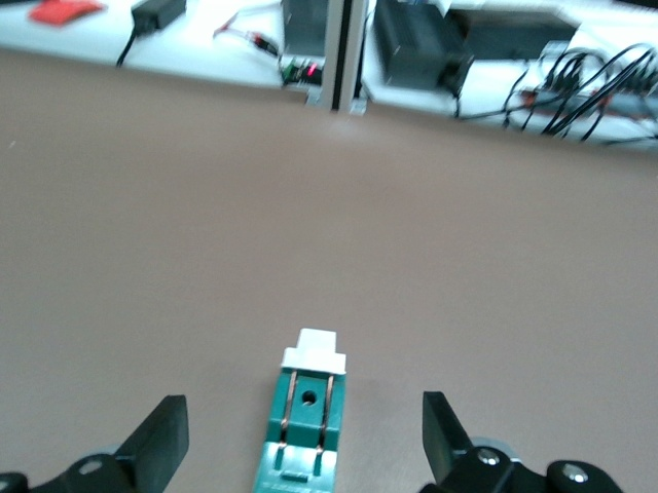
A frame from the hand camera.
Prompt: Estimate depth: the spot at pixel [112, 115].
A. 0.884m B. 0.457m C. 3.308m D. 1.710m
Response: B

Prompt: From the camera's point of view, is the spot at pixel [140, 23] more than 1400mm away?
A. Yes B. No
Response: B

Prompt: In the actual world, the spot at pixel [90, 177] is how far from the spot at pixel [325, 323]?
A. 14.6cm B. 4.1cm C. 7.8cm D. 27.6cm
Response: D

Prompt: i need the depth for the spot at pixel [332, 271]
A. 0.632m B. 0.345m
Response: B

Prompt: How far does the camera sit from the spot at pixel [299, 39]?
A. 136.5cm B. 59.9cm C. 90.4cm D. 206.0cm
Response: B

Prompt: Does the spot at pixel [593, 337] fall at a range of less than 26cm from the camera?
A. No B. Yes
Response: A

